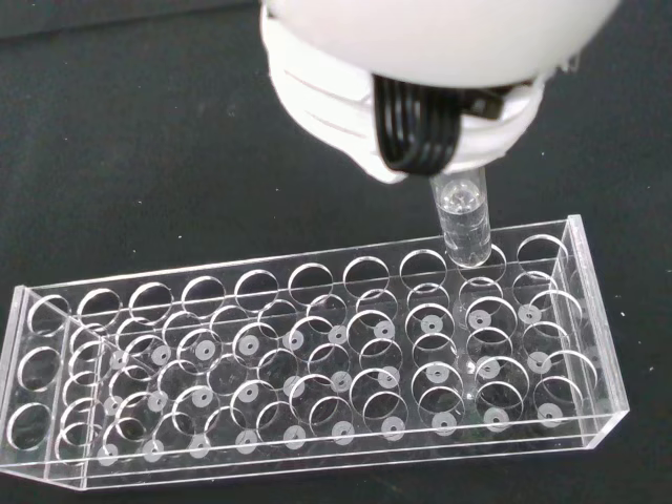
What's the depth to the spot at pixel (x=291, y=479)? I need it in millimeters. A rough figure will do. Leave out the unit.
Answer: 300
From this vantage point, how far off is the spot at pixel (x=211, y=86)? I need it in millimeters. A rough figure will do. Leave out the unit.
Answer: 418
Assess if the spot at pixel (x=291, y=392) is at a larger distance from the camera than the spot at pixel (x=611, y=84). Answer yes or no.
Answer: No
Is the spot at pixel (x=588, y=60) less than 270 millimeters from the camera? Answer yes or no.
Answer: No
